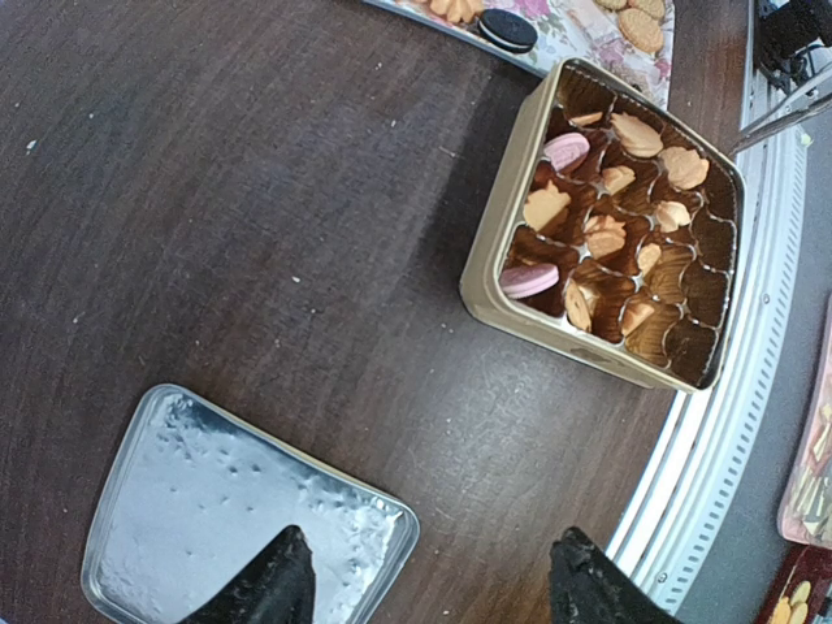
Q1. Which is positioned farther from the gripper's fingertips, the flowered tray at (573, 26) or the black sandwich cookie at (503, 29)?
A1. The flowered tray.

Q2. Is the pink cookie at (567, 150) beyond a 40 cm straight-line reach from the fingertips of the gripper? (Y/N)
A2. N.

